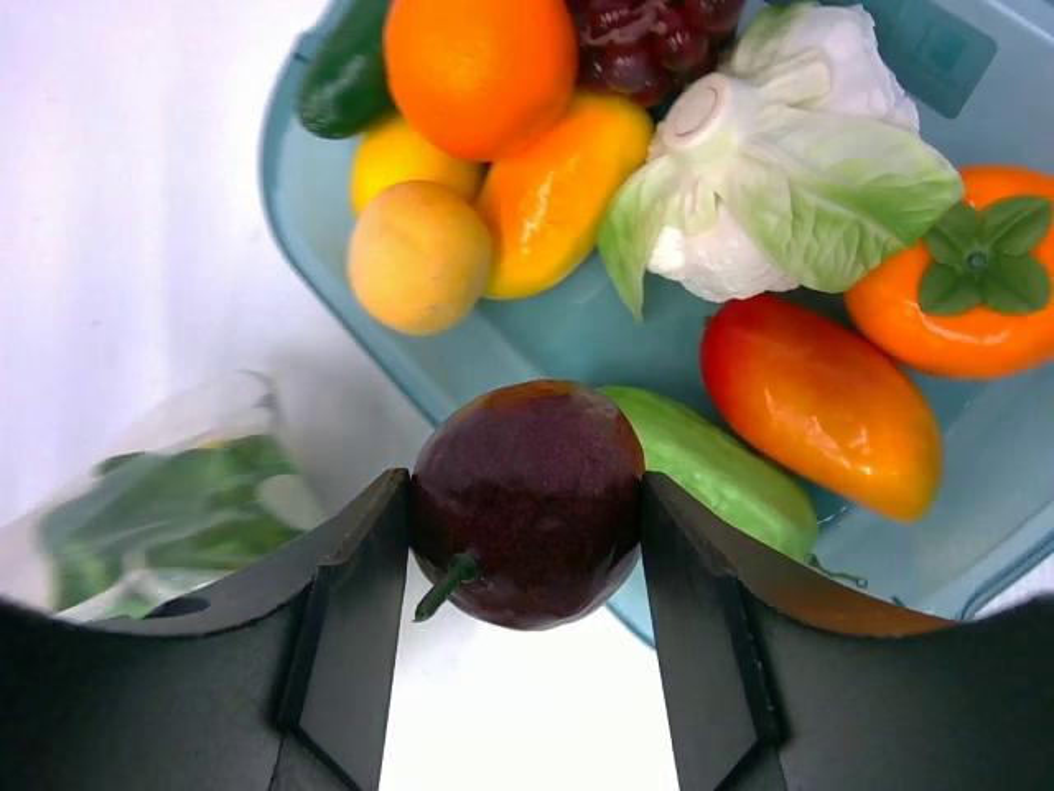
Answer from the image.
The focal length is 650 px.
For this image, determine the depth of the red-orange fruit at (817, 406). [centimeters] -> It's about 25.0 centimeters away.
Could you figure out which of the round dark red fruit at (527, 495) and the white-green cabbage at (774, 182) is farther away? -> The more distant is the white-green cabbage.
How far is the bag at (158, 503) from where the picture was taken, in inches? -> 9.1 inches or so.
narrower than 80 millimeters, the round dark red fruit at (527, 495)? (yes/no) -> yes
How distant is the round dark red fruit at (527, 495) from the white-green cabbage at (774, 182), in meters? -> The distance is about 0.158 meters.
